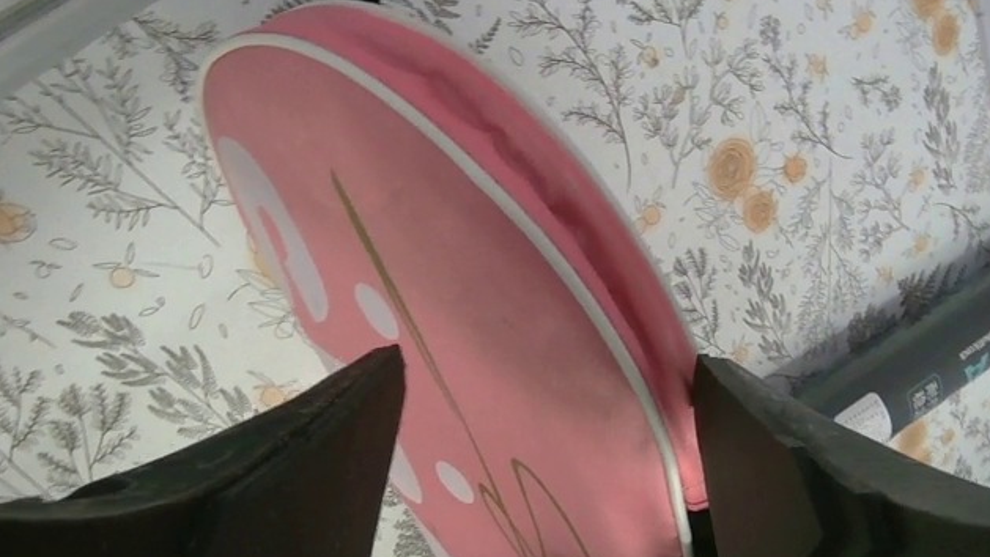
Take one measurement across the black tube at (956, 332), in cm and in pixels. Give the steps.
Physical size ≈ 6.2 cm
Edge pixels: (937, 303), (982, 373)
Size in pixels = √((982 - 937)² + (373 - 303)²) = 83 px
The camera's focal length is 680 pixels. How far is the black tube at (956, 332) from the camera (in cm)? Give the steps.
Distance from the camera = focal length · physical size / size in pixels = 680 · 6.2 / 83 = 50.8 cm
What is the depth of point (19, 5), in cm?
26.3
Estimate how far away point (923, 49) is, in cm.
48.6
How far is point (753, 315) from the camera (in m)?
0.481
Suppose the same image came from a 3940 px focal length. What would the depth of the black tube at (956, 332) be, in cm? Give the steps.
Distance from the camera = focal length · physical size / size in pixels = 3940 · 6.2 / 83 = 294.3 cm
